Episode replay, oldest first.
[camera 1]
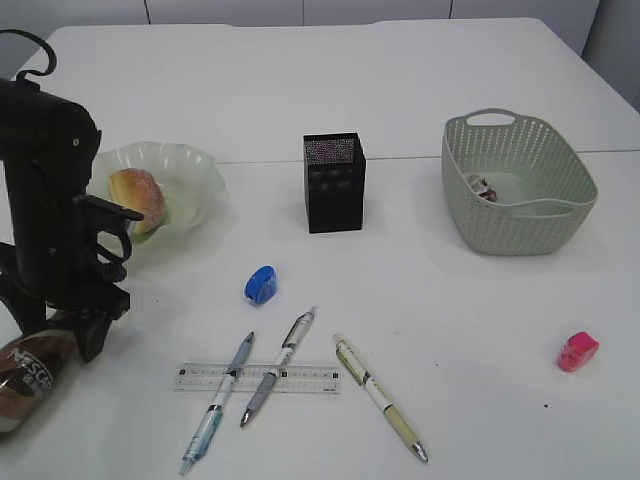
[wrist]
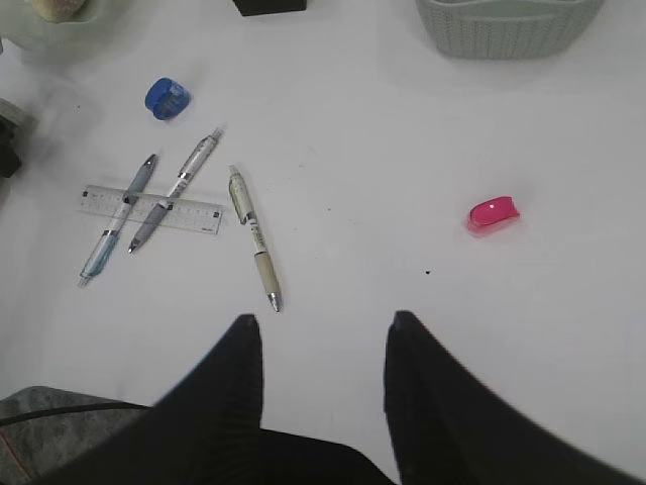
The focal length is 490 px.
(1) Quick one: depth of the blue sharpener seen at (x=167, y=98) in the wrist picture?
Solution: 49.0cm
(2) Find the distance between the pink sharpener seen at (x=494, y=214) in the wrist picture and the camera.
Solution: 37.8cm
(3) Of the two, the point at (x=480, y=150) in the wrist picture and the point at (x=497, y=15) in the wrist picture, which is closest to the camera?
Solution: the point at (x=497, y=15) in the wrist picture
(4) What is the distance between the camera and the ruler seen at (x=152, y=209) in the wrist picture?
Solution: 48.6cm
